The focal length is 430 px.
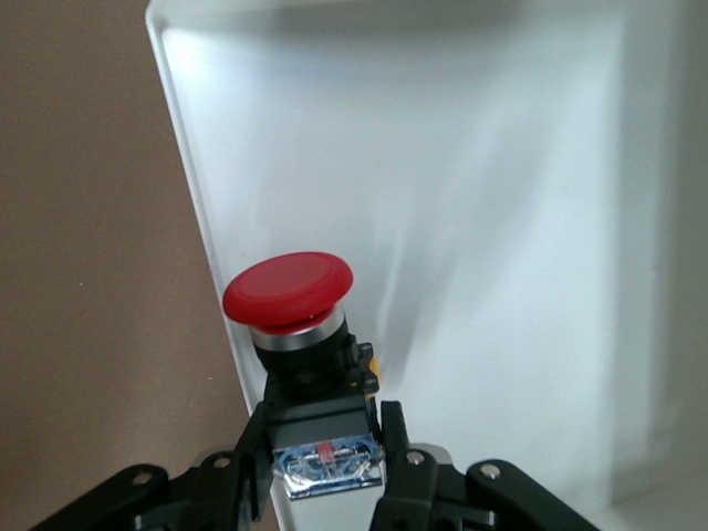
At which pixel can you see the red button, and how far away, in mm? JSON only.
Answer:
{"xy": [289, 289], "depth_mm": 132}

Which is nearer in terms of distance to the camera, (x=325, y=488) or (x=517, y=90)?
(x=325, y=488)

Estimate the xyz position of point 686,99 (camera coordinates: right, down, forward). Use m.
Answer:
(0.199, -0.102, 0.256)

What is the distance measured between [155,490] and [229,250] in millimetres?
131

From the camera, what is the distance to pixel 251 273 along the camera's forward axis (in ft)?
0.478

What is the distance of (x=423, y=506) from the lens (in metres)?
0.090

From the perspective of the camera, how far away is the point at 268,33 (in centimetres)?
21.4

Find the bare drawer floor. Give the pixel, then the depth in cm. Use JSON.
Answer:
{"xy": [498, 221], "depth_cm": 24.2}

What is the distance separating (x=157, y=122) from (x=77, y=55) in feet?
0.179

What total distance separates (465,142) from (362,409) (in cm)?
15.7

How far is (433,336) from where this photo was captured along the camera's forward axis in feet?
0.825

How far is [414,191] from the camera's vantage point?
22.6 centimetres

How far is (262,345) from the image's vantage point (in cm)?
13.2

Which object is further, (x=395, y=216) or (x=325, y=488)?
(x=395, y=216)

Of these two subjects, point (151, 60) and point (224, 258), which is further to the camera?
point (151, 60)

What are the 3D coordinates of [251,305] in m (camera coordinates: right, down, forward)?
(-0.032, 0.012, 0.130)

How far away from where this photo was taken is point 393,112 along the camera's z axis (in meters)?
0.218

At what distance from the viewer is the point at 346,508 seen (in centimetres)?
27.7

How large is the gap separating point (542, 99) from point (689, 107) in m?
0.099
